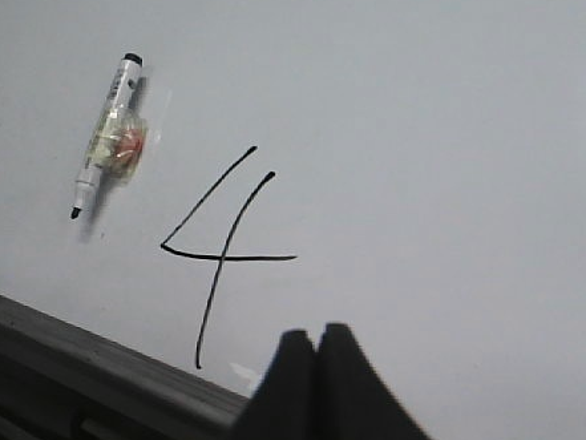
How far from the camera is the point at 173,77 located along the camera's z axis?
1.631 feet

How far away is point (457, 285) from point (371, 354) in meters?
0.06

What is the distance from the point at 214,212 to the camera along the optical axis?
427mm

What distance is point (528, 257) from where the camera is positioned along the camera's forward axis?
31.6cm

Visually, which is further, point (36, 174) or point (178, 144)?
point (36, 174)

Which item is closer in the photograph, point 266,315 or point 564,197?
point 564,197

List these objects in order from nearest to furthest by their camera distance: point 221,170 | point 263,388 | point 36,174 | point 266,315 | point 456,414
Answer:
point 263,388
point 456,414
point 266,315
point 221,170
point 36,174

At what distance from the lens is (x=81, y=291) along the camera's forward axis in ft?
1.52

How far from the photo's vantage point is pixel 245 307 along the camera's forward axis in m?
0.39

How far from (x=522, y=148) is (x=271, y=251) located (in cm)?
15.6

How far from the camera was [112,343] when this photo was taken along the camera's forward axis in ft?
1.41

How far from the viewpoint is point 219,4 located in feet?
1.66

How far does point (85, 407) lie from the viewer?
0.52 meters

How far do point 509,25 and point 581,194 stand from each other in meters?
0.11

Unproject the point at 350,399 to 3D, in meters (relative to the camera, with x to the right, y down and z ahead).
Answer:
(0.008, 0.024, 0.088)

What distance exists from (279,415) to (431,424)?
0.818ft

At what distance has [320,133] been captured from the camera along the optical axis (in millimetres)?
407

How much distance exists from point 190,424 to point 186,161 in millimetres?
176

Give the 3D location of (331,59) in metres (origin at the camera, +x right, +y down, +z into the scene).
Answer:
(0.025, -0.106, 0.425)

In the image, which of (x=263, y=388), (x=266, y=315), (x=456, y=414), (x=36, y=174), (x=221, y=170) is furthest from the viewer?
(x=36, y=174)

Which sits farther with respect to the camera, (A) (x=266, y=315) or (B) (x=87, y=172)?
(B) (x=87, y=172)

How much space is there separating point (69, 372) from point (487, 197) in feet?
0.98

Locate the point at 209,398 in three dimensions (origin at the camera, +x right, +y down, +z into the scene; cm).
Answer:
(-4.7, 10.1, 37.7)
